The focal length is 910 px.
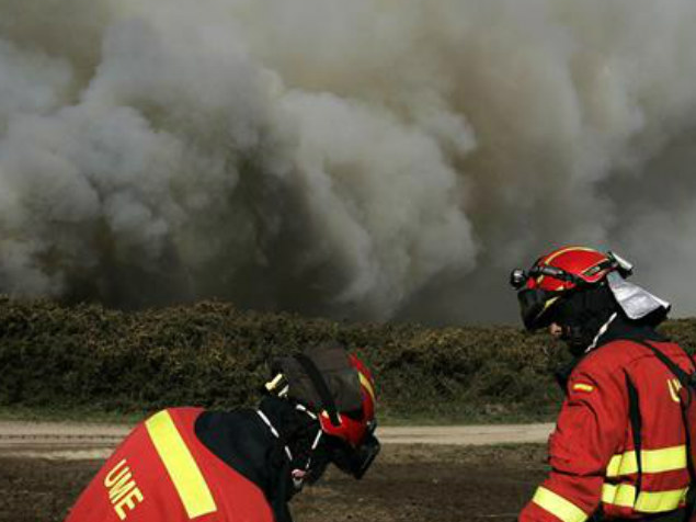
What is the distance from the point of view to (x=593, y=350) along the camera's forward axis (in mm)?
3351

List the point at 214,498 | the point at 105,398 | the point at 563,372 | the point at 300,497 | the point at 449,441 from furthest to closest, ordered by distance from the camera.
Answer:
the point at 105,398
the point at 449,441
the point at 300,497
the point at 563,372
the point at 214,498

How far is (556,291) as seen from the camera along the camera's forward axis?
3.58 metres

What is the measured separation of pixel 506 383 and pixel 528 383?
0.47 m

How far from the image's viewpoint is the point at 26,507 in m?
8.76

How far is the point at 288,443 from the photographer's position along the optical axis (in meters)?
2.45

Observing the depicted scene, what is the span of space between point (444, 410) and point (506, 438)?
329cm

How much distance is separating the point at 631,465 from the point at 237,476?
1.54 metres

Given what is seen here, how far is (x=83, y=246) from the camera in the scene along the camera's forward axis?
2699 centimetres

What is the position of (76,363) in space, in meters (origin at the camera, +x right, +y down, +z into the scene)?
(-5.03, 1.90, 16.93)

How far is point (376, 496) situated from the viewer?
9782 mm

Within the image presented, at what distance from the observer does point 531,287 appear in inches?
144

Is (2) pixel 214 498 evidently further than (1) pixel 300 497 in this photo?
No

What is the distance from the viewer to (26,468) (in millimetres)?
10772

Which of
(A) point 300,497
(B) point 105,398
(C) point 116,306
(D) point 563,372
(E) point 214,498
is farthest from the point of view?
(C) point 116,306

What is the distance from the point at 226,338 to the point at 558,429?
1744 centimetres

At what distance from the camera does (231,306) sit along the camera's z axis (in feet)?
75.7

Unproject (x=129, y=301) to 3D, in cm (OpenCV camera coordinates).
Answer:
(-680, 125, 2854)

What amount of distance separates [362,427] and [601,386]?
39.8 inches

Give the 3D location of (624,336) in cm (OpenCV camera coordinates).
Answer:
(103, 28, 340)

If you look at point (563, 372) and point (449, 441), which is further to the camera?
point (449, 441)

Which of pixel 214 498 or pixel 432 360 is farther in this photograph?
pixel 432 360

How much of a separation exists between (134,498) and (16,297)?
21.8m
